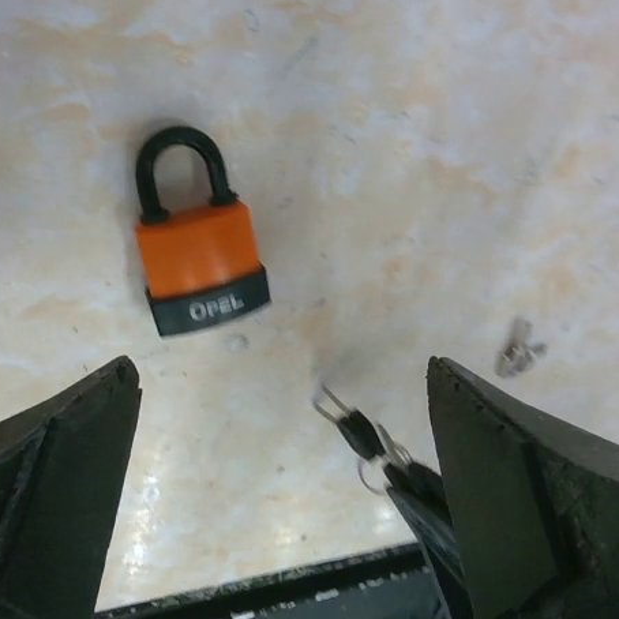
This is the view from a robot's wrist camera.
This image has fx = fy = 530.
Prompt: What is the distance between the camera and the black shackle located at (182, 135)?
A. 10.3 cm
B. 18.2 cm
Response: B

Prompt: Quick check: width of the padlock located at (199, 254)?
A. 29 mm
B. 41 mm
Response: B

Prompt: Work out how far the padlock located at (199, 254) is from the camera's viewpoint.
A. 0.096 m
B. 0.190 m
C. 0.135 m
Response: B

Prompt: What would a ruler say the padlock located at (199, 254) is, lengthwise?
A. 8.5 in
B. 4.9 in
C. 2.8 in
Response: C

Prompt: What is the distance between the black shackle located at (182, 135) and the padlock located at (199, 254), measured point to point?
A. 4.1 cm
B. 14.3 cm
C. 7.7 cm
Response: A

